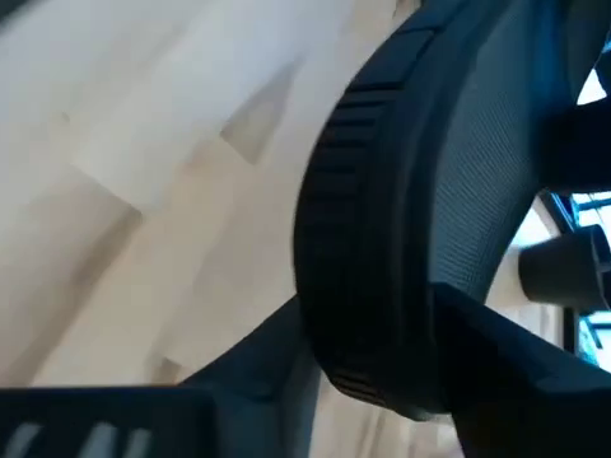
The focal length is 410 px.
camera-to-surface at (267,210) distance	276 millimetres
estimated 3D distance, the surface at (251,154) to the surface at (381,160)	204 millimetres
the surface at (428,124) z-depth	83 millimetres
3D dist the surface at (153,409) to the surface at (287,96)	297 millimetres
distance camera to the surface at (381,160)	82 millimetres
the surface at (287,96) minus the surface at (136,249) depth	97 millimetres
more distant of the surface at (153,409) / the surface at (251,154)	The surface at (251,154)
